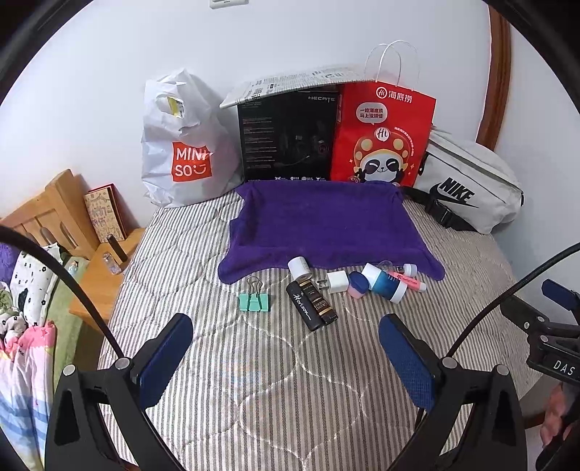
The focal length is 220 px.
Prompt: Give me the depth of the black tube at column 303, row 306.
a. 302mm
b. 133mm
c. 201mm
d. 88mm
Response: a

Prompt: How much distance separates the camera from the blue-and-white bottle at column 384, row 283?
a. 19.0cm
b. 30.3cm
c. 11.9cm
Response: b

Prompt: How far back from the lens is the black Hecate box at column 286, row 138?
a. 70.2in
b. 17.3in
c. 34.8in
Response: b

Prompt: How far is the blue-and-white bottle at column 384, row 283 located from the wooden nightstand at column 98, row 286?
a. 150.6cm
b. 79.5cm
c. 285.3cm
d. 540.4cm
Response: b

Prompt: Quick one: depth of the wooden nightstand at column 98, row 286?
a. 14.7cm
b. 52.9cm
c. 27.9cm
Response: b

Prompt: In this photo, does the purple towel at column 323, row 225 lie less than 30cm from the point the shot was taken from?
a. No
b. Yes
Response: a

